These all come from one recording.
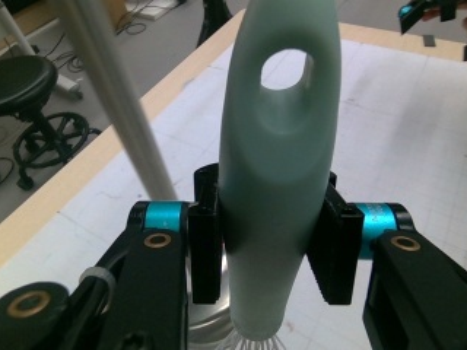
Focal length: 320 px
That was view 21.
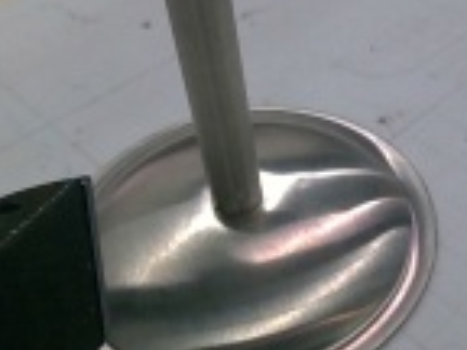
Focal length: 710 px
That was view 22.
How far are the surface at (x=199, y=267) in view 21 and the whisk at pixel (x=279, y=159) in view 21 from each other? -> 3.6 centimeters.
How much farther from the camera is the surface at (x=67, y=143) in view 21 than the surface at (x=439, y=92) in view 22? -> 108.6 centimeters.
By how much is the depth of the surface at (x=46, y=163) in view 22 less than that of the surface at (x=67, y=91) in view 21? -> 132.3 centimeters.
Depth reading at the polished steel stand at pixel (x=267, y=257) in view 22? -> 26.3 centimeters.
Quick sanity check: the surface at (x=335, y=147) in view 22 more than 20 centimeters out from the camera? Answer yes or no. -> Yes.
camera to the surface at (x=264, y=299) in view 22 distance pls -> 25.2 centimeters.
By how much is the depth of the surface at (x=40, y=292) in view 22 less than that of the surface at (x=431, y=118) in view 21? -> 42.0 centimeters.
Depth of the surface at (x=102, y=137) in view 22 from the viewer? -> 33.8 centimeters.
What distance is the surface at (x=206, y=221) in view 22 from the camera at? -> 27.8 centimeters.
